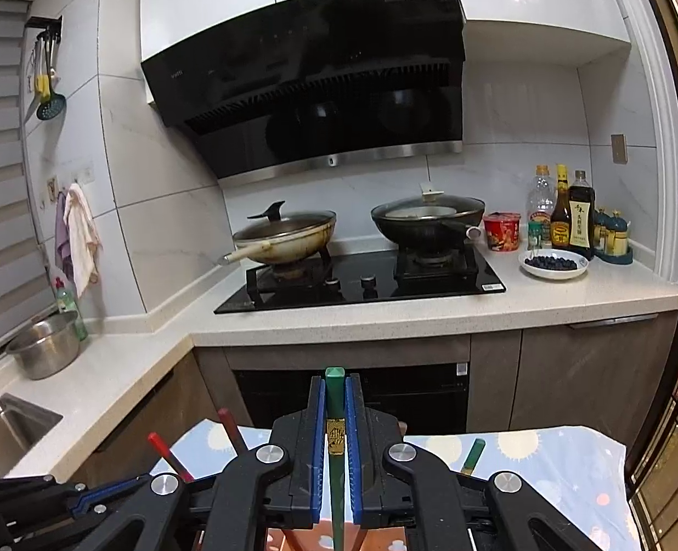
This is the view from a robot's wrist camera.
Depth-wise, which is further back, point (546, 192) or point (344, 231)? point (344, 231)
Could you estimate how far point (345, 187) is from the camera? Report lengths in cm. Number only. 119.8
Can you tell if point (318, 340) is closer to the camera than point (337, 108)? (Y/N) Y
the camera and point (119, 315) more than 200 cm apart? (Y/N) N
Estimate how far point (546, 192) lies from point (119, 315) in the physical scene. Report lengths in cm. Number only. 141.1
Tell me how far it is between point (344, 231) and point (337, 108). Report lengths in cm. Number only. 45.3
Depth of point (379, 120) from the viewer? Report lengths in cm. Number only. 99.8
